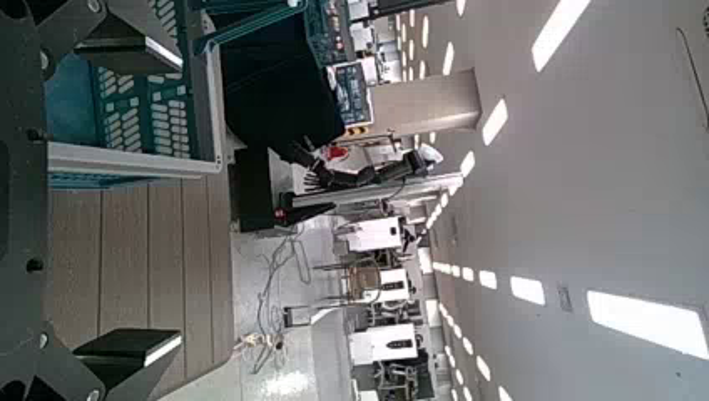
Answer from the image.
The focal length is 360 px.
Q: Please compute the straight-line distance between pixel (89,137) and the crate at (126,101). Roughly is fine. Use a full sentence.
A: The distance separating pixel (89,137) and the crate at (126,101) is roughly 64 mm.
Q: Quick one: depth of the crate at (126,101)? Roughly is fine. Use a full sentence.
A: The estimated depth of the crate at (126,101) from the camera is 426 mm.
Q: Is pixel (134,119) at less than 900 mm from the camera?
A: Yes.
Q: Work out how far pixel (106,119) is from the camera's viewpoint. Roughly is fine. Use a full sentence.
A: Along the camera's viewing axis, pixel (106,119) is 434 mm out.
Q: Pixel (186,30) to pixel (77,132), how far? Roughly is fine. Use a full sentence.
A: As the crow flies, pixel (186,30) to pixel (77,132) is 177 mm.
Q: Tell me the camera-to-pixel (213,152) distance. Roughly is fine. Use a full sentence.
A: Measured from the camera, pixel (213,152) is 399 mm away.
